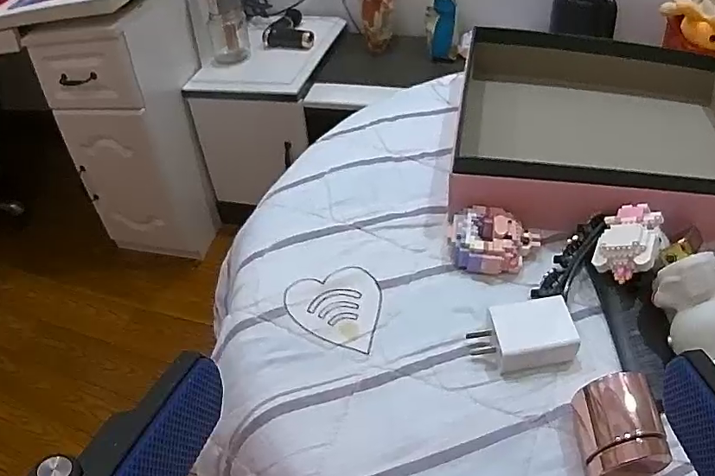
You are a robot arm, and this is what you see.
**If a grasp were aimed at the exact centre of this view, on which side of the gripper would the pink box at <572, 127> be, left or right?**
right

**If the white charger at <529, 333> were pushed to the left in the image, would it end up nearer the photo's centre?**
yes

